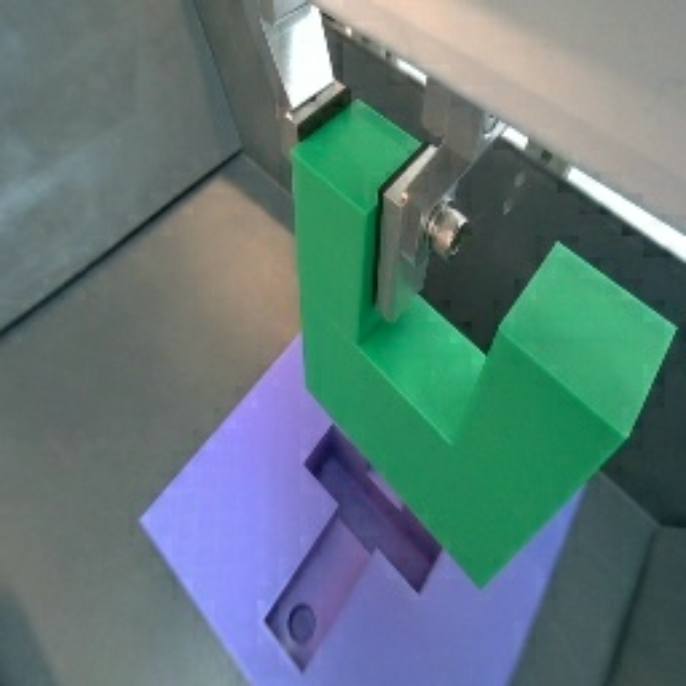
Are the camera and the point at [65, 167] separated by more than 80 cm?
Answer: No.
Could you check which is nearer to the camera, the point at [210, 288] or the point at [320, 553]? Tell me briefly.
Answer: The closer one is the point at [320, 553].
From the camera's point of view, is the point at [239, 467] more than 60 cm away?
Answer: No.
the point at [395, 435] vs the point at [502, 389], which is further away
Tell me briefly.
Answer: The point at [395, 435].
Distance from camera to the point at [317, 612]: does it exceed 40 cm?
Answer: No.
